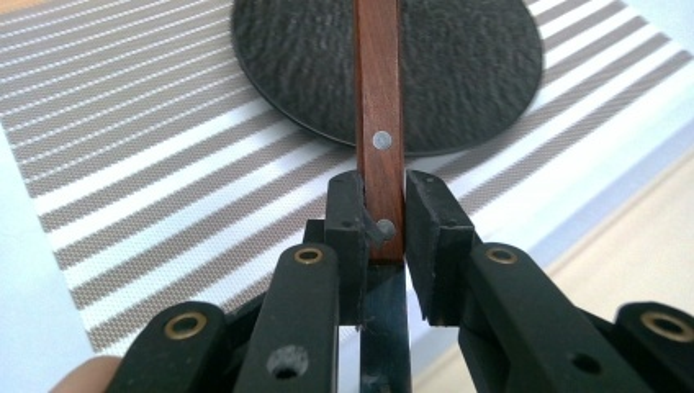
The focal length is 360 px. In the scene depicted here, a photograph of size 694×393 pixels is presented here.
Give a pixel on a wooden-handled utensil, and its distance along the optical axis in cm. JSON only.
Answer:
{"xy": [380, 123], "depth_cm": 9.9}

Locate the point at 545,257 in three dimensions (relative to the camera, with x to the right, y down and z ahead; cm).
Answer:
(11.2, 3.5, 19.7)

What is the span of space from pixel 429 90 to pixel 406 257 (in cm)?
16.1

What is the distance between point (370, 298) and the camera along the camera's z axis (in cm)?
9.1

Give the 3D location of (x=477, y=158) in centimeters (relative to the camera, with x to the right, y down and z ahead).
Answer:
(8.3, -2.4, 22.3)

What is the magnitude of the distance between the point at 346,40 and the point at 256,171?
11.4 centimetres

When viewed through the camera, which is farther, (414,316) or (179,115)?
(179,115)

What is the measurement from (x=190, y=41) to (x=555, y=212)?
0.861 ft

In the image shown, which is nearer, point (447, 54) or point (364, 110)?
point (364, 110)

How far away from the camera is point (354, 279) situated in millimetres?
79

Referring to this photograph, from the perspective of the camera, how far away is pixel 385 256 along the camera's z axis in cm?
9.7

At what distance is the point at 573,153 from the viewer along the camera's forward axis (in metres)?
0.233

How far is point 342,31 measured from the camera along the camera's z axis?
248mm

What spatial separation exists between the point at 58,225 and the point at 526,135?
27.9cm

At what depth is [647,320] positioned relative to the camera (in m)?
0.057

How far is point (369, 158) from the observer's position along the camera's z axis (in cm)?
10.0

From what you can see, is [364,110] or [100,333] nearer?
[364,110]

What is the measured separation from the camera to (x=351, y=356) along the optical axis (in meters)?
0.168
